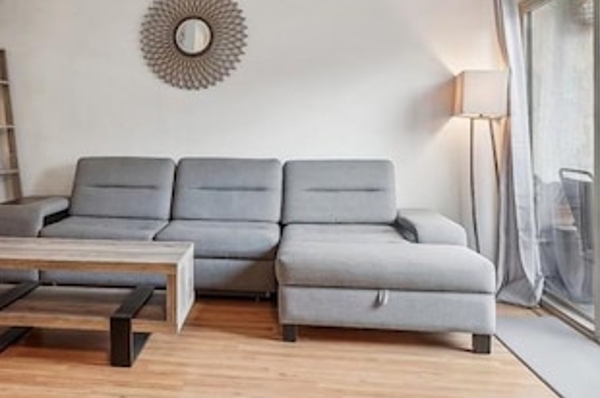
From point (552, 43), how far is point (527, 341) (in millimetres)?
1765

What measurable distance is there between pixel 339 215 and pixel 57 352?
2.00m

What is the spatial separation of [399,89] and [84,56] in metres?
2.34

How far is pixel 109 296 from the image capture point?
2836 millimetres

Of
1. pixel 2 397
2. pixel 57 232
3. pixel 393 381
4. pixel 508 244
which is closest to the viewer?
pixel 2 397

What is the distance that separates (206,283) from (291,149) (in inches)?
48.8

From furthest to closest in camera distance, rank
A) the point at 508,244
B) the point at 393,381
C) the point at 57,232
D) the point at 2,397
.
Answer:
the point at 508,244 → the point at 57,232 → the point at 393,381 → the point at 2,397

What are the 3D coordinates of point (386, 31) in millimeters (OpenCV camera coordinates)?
(580, -1191, 4054)

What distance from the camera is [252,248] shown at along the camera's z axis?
338 cm

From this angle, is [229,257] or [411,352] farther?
[229,257]

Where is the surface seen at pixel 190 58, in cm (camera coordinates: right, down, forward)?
(-81, -104, 399)

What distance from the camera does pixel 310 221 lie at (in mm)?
3830

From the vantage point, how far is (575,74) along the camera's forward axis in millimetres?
3388

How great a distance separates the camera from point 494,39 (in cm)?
406

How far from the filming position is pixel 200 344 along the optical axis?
2.77 m

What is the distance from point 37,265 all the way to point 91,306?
356mm

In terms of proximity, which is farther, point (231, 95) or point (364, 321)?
point (231, 95)

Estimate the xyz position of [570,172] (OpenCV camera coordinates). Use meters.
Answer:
(1.45, -0.17, 3.50)

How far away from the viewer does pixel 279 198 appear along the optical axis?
12.8 ft

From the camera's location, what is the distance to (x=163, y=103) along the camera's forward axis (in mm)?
4047

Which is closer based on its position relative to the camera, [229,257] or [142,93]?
[229,257]

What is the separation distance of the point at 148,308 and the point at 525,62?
286 cm

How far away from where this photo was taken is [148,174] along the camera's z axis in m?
3.86
